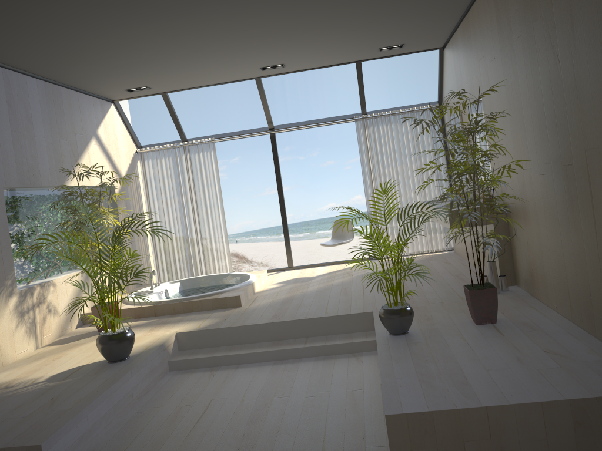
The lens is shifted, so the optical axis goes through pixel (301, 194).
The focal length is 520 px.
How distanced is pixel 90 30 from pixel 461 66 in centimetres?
390

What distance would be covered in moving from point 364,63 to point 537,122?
47.3ft

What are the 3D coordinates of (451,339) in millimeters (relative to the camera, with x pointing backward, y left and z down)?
(-3578, -1037, 1001)

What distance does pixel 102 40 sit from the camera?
4.74 m

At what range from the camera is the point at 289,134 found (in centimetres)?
1795

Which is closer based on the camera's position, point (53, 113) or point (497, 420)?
point (497, 420)

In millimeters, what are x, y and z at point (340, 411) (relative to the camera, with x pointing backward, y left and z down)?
(-3290, -251, 1378)

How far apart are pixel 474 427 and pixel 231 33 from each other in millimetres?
3987

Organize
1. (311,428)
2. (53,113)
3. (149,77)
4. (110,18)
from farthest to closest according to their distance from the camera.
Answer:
(149,77) → (53,113) → (110,18) → (311,428)

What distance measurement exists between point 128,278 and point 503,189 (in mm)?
4888

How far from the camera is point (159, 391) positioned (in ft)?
13.4

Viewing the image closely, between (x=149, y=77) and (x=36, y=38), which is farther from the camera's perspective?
(x=149, y=77)

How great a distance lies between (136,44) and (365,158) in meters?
3.68

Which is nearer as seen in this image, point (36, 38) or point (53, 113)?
point (36, 38)

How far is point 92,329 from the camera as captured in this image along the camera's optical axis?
547 centimetres

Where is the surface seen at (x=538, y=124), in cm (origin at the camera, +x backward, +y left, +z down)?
(-373, -170, -50)

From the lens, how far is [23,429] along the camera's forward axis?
3022 mm

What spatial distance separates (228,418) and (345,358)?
121cm

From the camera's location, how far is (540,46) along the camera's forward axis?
3.50 metres

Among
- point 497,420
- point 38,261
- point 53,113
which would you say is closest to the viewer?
point 497,420

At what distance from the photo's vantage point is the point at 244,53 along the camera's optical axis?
578 cm

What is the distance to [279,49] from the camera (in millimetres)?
5835

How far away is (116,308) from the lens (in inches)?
163
